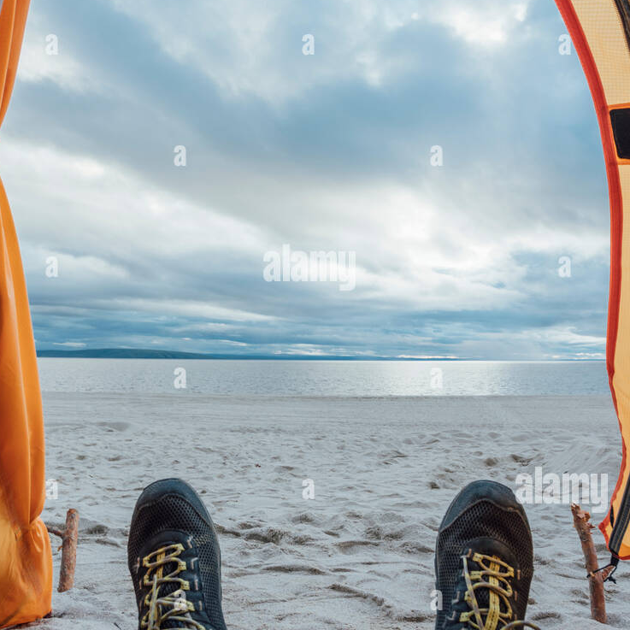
The wooden tent stake at (591, 563) — depth?
Answer:
Approximately 70.5 cm
